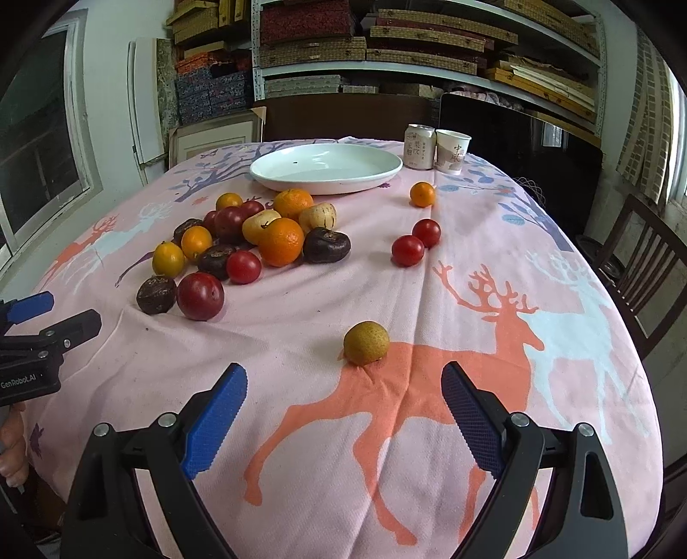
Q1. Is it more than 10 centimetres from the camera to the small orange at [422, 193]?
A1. yes

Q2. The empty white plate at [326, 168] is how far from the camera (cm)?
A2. 46.4

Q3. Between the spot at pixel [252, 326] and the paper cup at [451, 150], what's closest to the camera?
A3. spot at pixel [252, 326]

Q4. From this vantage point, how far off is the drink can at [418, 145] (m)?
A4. 0.445

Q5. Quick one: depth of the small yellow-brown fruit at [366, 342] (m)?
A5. 0.158

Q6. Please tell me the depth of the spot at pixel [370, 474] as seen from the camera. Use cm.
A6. 11.4

